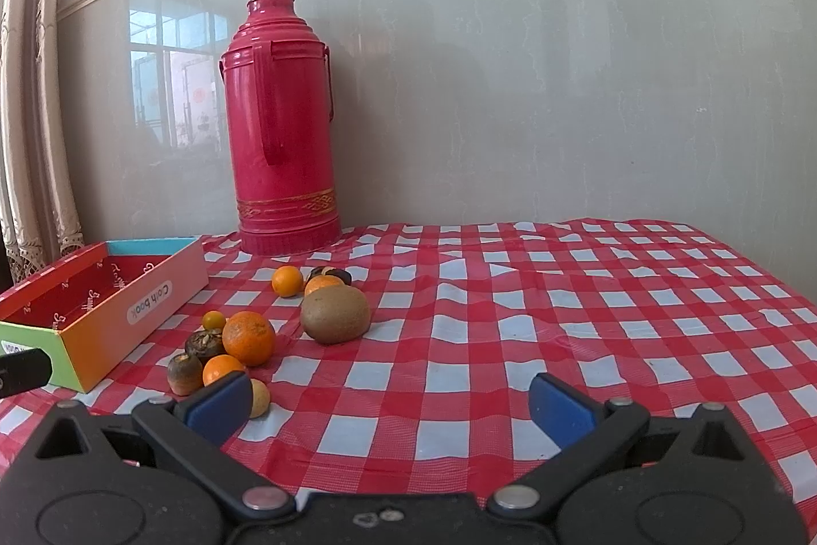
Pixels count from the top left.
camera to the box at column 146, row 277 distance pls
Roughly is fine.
About 362 mm.
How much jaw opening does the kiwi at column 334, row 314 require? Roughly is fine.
About 56 mm.
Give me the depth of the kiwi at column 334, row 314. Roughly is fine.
About 335 mm.
